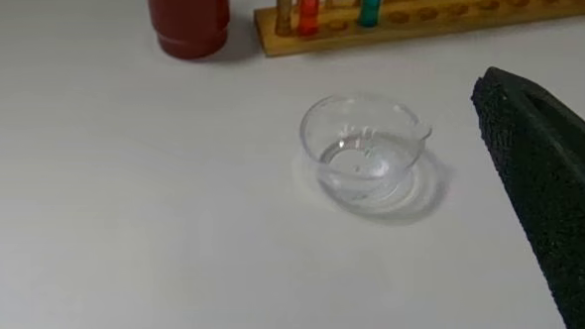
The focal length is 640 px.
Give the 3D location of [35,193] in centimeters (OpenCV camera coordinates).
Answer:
(-20.4, 2.4, 48.7)

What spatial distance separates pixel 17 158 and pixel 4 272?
0.364 ft

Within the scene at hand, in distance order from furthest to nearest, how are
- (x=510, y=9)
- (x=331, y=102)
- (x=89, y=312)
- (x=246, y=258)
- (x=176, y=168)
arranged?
(x=510, y=9), (x=331, y=102), (x=176, y=168), (x=246, y=258), (x=89, y=312)

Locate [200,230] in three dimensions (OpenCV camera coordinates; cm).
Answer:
(-6.8, 4.8, 47.2)

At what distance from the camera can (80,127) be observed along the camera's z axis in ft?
1.754

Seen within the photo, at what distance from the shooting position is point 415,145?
1.736ft

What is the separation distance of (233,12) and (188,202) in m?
0.242

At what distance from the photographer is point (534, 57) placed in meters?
0.605

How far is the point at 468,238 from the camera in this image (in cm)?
47.6

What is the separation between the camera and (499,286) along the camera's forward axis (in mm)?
452

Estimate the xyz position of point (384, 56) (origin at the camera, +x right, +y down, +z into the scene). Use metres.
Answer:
(0.081, -0.099, 0.601)

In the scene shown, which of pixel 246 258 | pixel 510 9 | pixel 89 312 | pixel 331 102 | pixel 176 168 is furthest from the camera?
pixel 510 9

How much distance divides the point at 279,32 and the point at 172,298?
276 millimetres

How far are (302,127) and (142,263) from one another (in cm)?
15.9

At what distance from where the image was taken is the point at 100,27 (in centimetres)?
62.7

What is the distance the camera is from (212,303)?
43.3 cm

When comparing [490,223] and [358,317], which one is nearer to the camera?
[358,317]

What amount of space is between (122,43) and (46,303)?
0.285 m

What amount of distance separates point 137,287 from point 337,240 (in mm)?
144

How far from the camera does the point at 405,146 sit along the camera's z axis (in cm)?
52.9

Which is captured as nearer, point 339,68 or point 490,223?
point 490,223

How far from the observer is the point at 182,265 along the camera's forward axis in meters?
0.452

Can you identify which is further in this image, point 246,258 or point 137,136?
point 137,136
